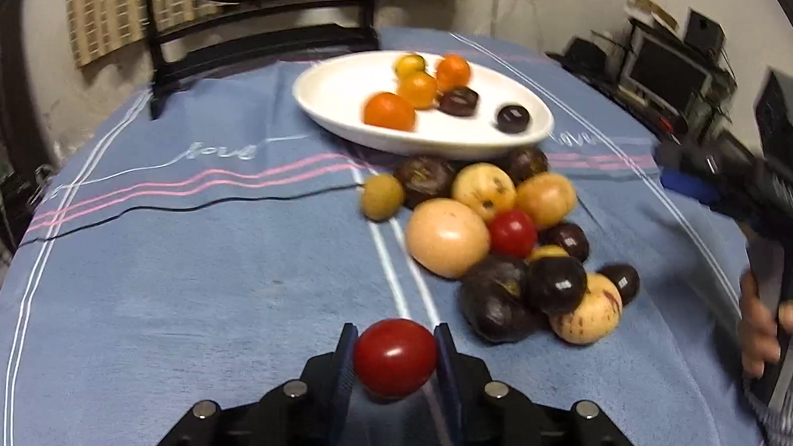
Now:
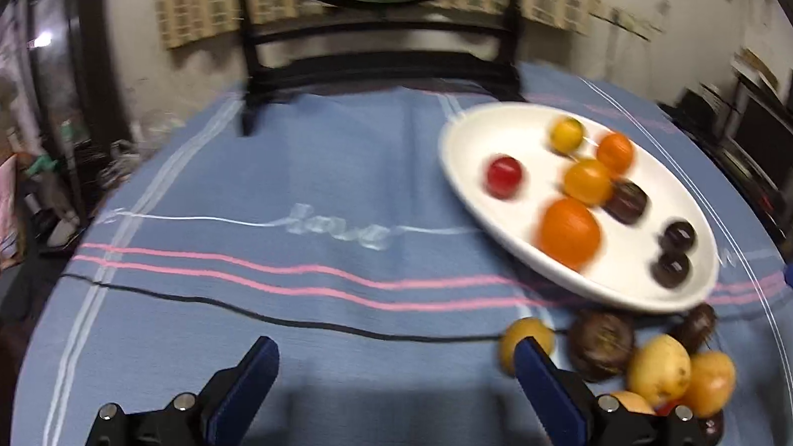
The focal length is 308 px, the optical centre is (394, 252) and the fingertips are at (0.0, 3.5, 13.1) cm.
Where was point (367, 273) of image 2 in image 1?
[241, 171]
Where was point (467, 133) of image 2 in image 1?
[320, 76]
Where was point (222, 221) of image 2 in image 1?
[140, 169]
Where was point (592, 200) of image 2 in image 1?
[425, 104]
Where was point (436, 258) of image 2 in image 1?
[291, 153]
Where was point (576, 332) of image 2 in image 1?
[397, 175]
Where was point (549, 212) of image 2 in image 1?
[369, 102]
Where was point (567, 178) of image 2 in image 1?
[402, 91]
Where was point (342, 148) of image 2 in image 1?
[227, 107]
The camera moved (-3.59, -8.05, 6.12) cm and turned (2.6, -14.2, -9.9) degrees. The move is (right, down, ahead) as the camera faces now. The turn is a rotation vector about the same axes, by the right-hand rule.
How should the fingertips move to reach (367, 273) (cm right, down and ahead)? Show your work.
Same point in image 1: (241, 171)
Lens distortion: too large to triangulate
Estimated depth: about 17.5 cm
Right of the camera = (x - centre x) * depth / focal length = (367 - 394) * 17.5 / 308 = -1.5 cm
Down from the camera = (y - centre y) * depth / focal length = (273 - 252) * 17.5 / 308 = 1.2 cm
Offset = (right, down, depth) - fingertips = (-1.5, 1.2, 17.5) - (0.0, 3.5, 13.1) = (-1.5, -2.3, 4.4) cm
Between the fingers? no
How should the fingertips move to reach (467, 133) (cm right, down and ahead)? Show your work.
Same point in image 1: (320, 76)
Lens distortion: too large to triangulate
Estimated depth: about 24.2 cm
Right of the camera: about 6.3 cm
Down from the camera: about -10.1 cm
Offset = (right, down, depth) - fingertips = (6.3, -10.1, 24.2) - (0.0, 3.5, 13.1) = (6.3, -13.6, 11.1) cm
Between the fingers? no
